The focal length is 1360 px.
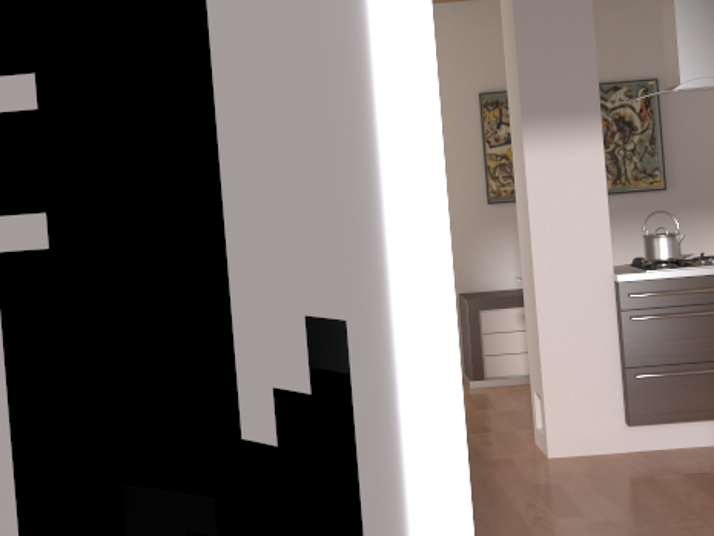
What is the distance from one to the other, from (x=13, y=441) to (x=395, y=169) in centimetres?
120

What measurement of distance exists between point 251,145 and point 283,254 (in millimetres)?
290

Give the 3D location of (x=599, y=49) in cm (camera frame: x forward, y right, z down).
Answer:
(985, 174, -157)

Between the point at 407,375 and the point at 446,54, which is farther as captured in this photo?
the point at 446,54

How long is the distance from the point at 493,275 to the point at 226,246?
6.59 meters

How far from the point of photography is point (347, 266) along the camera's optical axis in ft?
11.4

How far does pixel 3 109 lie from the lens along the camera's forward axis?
11.2 ft

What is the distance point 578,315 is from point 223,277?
3.82m

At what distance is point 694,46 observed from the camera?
23.0 feet

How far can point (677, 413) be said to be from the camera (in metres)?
6.96

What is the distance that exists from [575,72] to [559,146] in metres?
0.38

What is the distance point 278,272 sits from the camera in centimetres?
348

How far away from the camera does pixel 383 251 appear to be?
3481mm

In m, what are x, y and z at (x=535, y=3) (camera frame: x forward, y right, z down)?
(6.89, 0.90, -1.33)

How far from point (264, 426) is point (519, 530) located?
2463 millimetres

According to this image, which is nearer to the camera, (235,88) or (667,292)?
(235,88)

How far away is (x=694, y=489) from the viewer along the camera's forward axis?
244 inches

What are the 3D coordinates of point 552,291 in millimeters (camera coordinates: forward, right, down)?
(6982, 980, 112)

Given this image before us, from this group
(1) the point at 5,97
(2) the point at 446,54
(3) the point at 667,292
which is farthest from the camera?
(2) the point at 446,54

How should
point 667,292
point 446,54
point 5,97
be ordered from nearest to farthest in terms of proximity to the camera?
1. point 5,97
2. point 667,292
3. point 446,54

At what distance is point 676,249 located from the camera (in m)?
7.01

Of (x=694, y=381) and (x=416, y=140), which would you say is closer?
(x=416, y=140)

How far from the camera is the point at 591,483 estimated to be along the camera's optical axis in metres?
6.44
